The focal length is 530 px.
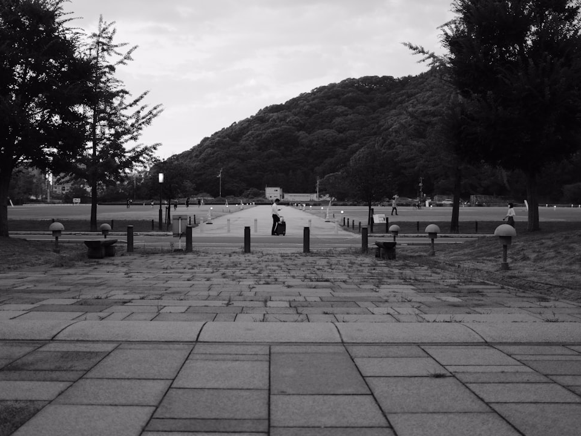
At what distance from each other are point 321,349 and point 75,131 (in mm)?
16551

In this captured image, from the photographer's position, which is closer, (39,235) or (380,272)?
(380,272)

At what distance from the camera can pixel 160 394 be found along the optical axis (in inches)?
143

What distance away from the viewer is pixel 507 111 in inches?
779

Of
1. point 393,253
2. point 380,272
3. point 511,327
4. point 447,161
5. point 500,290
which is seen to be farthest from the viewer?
point 447,161

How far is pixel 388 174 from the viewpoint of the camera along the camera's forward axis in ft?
122

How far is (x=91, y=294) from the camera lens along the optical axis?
7727 mm

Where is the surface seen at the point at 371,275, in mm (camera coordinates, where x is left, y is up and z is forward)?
(-1653, -1183, 10788)

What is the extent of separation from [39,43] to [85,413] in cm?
1903

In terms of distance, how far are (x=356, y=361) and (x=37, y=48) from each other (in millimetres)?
18865

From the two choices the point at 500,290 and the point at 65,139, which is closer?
the point at 500,290

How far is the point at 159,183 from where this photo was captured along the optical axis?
1397 inches

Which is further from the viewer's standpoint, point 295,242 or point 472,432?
point 295,242

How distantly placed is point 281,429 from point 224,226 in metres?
32.5

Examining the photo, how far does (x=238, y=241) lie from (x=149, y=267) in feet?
35.8

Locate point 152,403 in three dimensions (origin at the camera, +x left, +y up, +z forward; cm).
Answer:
(92, -123, 346)

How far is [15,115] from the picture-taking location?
16.9m

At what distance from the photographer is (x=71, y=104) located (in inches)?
739

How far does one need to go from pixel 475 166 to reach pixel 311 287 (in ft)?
67.5

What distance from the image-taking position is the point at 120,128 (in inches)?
1151

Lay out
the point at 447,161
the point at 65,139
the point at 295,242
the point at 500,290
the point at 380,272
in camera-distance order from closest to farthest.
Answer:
the point at 500,290
the point at 380,272
the point at 65,139
the point at 295,242
the point at 447,161

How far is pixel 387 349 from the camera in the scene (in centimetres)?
490

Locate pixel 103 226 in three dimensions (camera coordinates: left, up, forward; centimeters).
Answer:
(725, -34, 2028)
